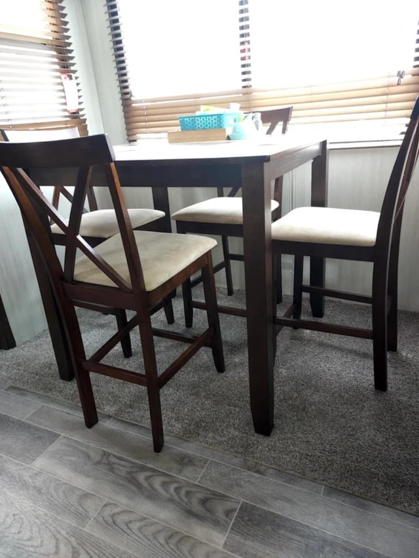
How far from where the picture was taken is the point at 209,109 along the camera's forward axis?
1719 mm

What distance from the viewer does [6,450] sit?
4.32 feet

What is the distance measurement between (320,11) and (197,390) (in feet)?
5.83

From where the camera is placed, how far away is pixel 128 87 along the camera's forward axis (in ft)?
7.79

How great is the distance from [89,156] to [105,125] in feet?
5.78

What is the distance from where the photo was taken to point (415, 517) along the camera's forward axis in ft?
3.30

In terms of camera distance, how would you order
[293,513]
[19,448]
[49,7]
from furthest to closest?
1. [49,7]
2. [19,448]
3. [293,513]

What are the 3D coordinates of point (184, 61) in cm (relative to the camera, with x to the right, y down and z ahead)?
(-14, -121, 218)

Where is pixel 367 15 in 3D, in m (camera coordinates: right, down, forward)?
(0.70, -1.16, 1.74)

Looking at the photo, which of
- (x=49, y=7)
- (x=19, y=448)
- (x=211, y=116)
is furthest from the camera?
(x=49, y=7)

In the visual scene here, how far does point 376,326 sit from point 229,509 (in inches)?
29.3

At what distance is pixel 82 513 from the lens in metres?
1.08

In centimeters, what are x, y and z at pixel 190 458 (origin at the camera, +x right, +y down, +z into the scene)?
(-6, 56, 122)

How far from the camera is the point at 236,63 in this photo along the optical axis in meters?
2.08

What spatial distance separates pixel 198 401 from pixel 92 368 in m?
0.42

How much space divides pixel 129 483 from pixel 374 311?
3.11 ft

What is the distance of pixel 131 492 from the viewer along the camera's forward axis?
1129 mm

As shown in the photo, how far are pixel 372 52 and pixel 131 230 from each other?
1.50 meters

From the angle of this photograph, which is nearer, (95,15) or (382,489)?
(382,489)

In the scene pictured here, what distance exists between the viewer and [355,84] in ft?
6.11

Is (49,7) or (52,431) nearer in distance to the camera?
(52,431)

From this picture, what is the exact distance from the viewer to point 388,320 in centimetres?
164
